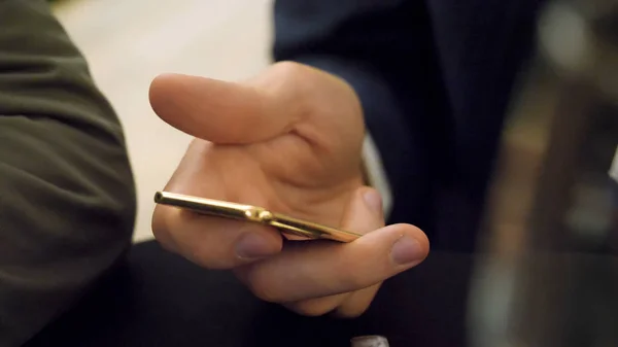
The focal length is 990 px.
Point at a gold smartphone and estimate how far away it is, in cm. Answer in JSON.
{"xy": [253, 216], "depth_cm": 35.8}
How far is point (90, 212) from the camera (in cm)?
43.3
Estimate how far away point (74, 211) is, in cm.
42.8
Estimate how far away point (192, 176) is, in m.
0.415
